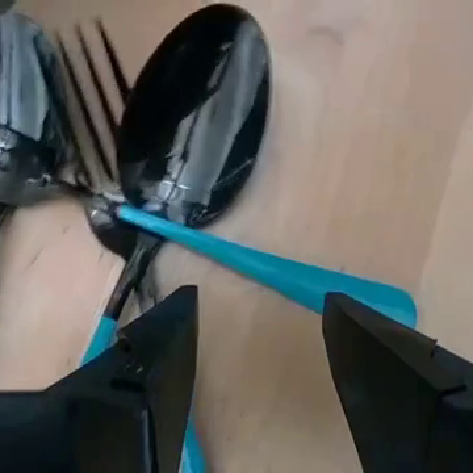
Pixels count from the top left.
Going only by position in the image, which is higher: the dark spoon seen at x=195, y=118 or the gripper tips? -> the dark spoon seen at x=195, y=118
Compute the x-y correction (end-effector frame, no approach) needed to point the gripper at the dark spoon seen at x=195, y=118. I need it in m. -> 0.020m left / 0.047m up
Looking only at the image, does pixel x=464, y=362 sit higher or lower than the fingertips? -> lower
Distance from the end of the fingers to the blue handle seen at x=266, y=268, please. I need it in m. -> 0.021m
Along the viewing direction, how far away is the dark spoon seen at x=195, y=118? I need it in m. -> 0.112m
